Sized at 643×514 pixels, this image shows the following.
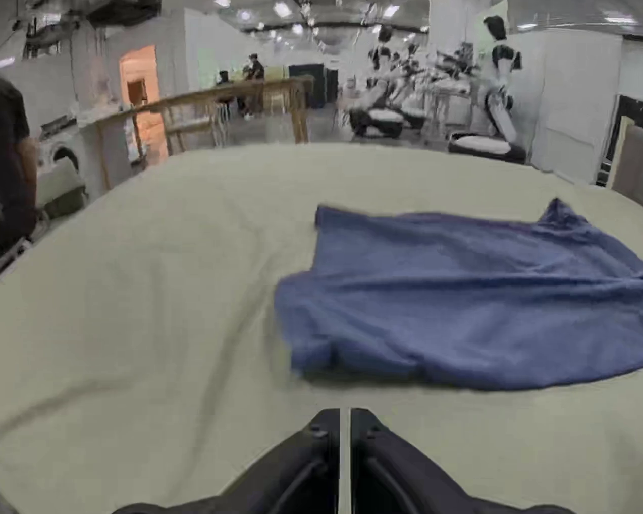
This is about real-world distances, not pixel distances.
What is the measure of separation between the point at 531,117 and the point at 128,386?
12.779ft

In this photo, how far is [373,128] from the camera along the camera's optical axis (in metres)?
3.421

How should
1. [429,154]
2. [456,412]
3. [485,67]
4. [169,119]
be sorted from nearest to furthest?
[456,412], [429,154], [485,67], [169,119]

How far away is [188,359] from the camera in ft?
0.748

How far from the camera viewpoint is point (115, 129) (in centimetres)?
191.0

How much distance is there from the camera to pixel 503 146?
81.62 inches

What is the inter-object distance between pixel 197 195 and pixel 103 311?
0.370 metres

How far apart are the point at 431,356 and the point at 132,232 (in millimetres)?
526

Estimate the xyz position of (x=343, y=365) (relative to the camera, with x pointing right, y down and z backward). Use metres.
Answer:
(0.017, 0.087, -0.216)

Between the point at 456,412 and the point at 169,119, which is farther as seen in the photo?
the point at 169,119

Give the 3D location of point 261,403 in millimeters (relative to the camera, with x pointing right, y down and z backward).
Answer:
(-47, 108, -194)

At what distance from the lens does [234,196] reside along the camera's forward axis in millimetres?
564

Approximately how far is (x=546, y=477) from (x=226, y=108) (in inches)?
265.91

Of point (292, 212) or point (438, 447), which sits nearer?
point (438, 447)

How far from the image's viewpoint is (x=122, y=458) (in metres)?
0.145

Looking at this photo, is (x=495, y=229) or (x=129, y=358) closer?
(x=129, y=358)

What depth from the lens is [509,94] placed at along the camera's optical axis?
197.5 centimetres

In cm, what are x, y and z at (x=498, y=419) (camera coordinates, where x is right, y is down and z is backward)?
(13.3, 12.1, -16.5)

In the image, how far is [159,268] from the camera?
1.167 feet

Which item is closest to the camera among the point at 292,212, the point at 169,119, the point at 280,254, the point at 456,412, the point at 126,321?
the point at 456,412

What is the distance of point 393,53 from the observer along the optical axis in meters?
2.946

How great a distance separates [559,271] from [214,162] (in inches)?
36.74

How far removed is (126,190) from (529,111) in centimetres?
381.3
